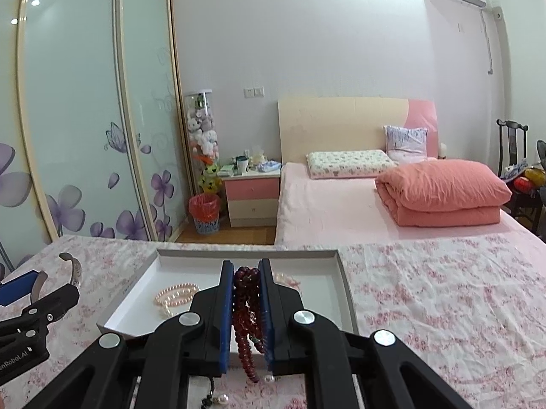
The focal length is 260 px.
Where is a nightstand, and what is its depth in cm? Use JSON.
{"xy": [252, 193], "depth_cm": 210.3}
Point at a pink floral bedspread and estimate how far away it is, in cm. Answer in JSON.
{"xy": [441, 298], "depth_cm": 28.8}
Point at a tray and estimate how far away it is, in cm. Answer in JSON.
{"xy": [132, 314], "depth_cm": 34.4}
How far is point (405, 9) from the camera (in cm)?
158.2
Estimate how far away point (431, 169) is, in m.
1.063
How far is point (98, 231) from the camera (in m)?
1.269
